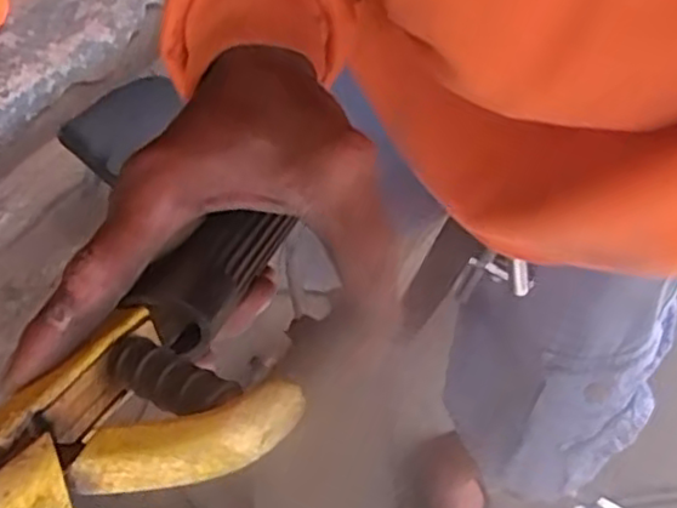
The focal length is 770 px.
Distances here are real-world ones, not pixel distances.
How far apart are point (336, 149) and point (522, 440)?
0.492 m

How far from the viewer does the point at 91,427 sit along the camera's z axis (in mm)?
232

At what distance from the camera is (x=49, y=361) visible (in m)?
0.229

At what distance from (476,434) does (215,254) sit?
1.682 feet

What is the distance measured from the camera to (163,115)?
121.5 centimetres

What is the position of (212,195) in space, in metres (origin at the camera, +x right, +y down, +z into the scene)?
(-0.044, -0.019, 0.267)

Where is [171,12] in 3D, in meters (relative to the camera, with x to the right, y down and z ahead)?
(-0.072, -0.100, 0.339)

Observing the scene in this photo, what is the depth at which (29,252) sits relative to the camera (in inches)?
51.62

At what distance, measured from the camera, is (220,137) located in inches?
10.71

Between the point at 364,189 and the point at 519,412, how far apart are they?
0.478 metres

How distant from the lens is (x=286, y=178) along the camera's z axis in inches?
10.72

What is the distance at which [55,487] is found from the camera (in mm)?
188

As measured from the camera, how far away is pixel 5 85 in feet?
4.290

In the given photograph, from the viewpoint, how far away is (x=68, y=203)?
1.353m

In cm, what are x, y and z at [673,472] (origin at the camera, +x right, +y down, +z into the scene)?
(49.6, 33.1, 119.0)
